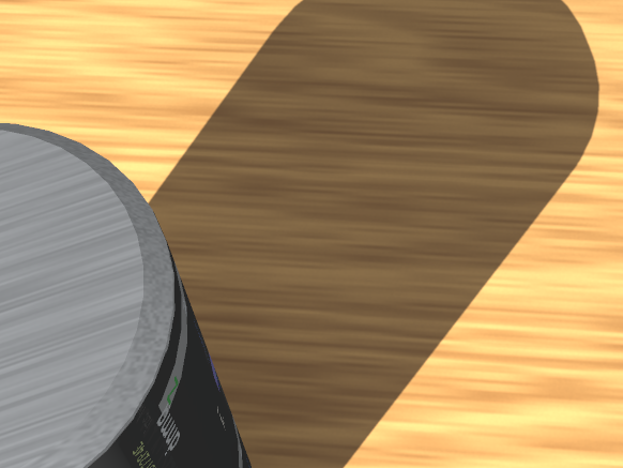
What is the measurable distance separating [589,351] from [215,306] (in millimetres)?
89

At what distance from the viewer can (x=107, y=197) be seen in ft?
0.809

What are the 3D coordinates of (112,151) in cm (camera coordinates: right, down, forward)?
(-5.1, -2.1, 38.5)

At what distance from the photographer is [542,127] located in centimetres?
37.6

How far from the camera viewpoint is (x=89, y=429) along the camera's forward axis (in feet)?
0.747

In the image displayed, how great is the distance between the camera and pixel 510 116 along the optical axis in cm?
37.8

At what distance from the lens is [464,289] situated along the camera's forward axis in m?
0.355

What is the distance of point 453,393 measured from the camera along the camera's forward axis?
0.342m

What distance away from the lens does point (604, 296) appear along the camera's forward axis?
35.1 centimetres

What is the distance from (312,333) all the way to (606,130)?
0.091m

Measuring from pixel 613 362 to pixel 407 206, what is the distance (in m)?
0.064

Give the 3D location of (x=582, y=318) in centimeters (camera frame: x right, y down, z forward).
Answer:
(6.3, 2.0, 34.8)

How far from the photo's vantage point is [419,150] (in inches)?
14.80

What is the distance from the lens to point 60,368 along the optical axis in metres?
0.232

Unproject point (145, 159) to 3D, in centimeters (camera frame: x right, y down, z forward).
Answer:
(-4.2, -1.9, 38.3)
